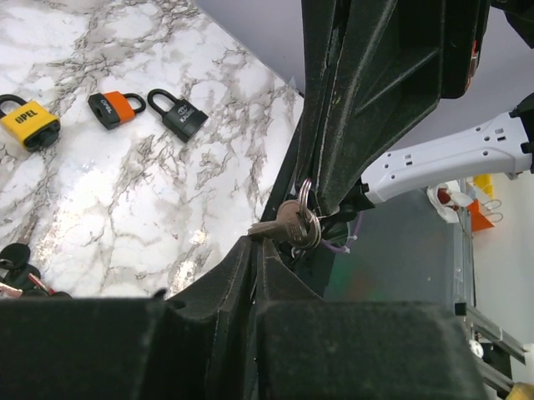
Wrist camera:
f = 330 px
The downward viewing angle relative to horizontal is 50 degrees.
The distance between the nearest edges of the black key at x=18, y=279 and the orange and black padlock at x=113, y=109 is 0.189 m.
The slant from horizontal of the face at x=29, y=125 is 13 degrees.
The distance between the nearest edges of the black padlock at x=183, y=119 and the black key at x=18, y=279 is 0.246 m.
